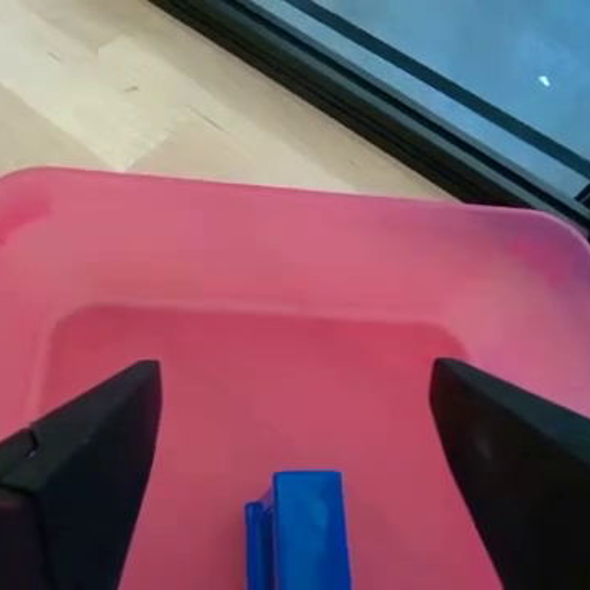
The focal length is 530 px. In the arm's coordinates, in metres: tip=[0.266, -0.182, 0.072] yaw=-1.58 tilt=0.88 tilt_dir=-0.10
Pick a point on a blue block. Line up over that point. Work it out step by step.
Blue block: at (294, 521)
Spot straight below the gripper: (254, 469)
Error right in the image ≈ 0.001 m
Error up in the image ≈ -0.024 m
Image right, in the arm's axes = (cos(yaw), sin(yaw)) = (cos(-1.58), sin(-1.58)) = (-0.009, -1.000)
Image up, in the arm's axes = (-sin(yaw), cos(yaw)) = (1.000, -0.009)
Move = error right · image right + error up · image up = 0.001 · (-0.009, -1.000) + (-0.024) · (1.000, -0.009) = (-0.024, -0.001) m
Target = tip + move = (0.266, -0.182) + (-0.024, -0.001) = (0.242, -0.183) m
Distance to move = √((-0.024)² + (-0.001)²) = 0.024 m
Already lined up (within 0.02 m)? 0.024 ≥ 0.02, so no
